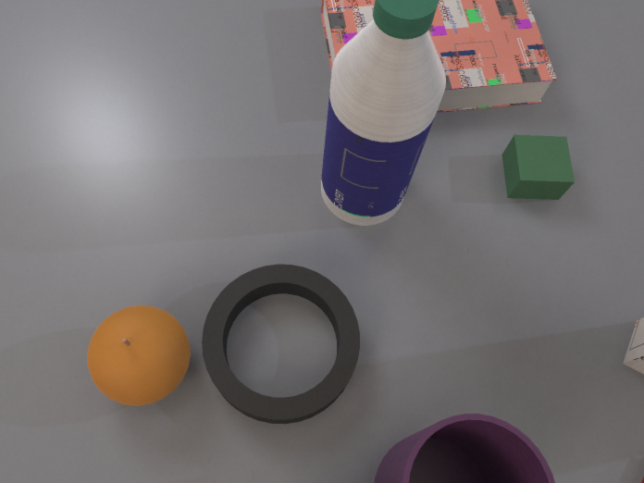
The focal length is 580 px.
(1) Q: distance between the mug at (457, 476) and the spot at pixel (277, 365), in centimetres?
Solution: approximately 13.5 centimetres
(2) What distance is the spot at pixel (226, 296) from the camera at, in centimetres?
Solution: approximately 38.8 centimetres
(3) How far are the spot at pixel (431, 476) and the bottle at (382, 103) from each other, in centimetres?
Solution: approximately 23.2 centimetres
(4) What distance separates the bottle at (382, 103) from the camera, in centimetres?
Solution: approximately 31.2 centimetres
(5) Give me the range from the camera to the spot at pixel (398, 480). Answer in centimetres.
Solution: approximately 28.6 centimetres
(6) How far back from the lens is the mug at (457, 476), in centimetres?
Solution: approximately 36.9 centimetres
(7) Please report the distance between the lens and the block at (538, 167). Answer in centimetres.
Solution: approximately 43.5 centimetres
